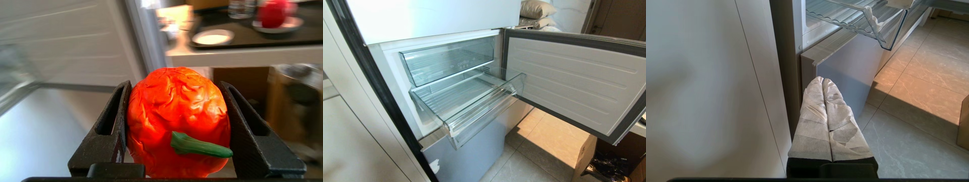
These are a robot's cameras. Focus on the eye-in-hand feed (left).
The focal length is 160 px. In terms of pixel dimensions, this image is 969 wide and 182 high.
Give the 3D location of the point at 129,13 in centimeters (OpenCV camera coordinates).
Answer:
(-5.6, -13.7, 29.0)

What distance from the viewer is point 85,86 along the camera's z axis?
0.47 m

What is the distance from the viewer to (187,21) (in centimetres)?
68.5

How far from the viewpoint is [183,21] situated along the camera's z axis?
692mm

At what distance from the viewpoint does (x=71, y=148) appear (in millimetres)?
814

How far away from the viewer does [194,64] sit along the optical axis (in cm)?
47.9

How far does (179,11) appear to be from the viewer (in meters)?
0.82

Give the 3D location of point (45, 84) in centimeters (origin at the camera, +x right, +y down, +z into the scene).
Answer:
(-39.3, -2.0, 54.8)

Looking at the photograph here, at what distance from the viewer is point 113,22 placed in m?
0.30

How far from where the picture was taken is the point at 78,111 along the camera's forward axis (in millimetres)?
858

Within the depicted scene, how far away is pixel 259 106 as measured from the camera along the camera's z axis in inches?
47.01
